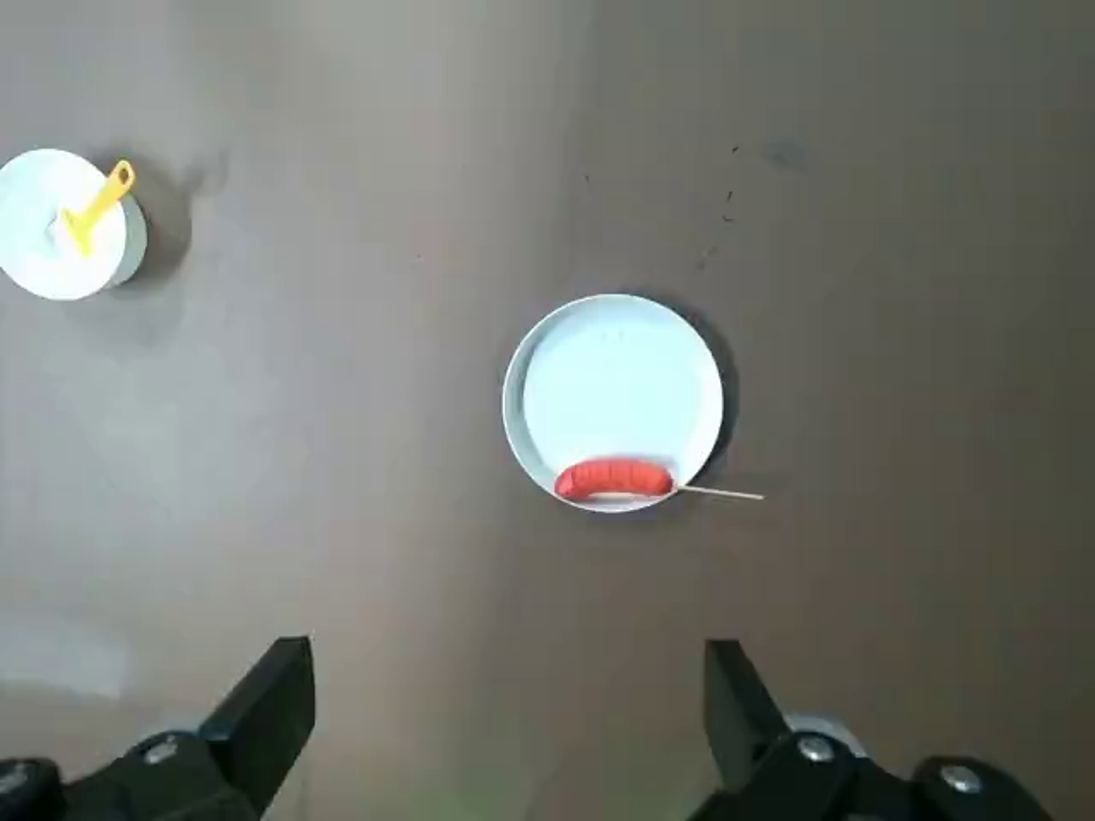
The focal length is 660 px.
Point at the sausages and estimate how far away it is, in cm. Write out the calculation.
Pixel: (616, 478)
Opposite edges: (556, 479), (671, 476)
Span in pixels = √((671 − 556)² + (479 − 476)²) = 115 px
Real span ≈ 9.5 cm
Depth = focal length × real span / span in pixels = 660 × 9.5 / 115 = 54.5 cm
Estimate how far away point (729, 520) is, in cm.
57.9
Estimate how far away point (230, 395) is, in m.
0.591
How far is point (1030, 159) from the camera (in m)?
0.524
